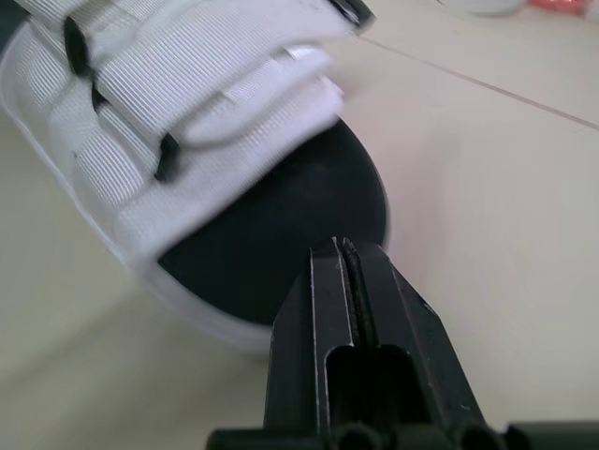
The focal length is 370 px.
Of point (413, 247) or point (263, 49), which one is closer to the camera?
point (263, 49)

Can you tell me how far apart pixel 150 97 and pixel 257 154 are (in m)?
0.03

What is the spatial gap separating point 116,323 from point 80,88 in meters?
0.07

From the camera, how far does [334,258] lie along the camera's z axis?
0.07 m

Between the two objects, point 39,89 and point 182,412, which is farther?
point 39,89

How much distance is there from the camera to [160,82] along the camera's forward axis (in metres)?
0.09

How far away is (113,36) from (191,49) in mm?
24

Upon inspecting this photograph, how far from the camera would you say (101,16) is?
9.8 centimetres

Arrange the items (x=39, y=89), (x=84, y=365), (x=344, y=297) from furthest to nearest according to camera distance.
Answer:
(x=39, y=89) → (x=84, y=365) → (x=344, y=297)

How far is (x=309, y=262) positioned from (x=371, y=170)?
0.183 feet

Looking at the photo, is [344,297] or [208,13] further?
[208,13]

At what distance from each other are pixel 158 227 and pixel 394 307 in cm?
6.2

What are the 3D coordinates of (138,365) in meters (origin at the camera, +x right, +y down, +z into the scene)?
(-0.040, 0.034, 0.089)

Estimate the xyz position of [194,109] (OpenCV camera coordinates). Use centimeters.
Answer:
(-2.6, -2.8, 8.9)

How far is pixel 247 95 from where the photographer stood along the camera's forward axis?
91 millimetres

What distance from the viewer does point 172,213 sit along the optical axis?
93mm

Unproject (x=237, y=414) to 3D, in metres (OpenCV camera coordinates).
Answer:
(-0.015, 0.043, 0.084)

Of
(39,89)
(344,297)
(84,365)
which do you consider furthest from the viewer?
(39,89)

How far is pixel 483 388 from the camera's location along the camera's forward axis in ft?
0.31

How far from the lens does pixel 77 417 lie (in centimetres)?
8.1

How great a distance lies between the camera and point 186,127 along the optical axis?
0.09 m

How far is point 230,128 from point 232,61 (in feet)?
0.06

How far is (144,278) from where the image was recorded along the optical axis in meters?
0.10
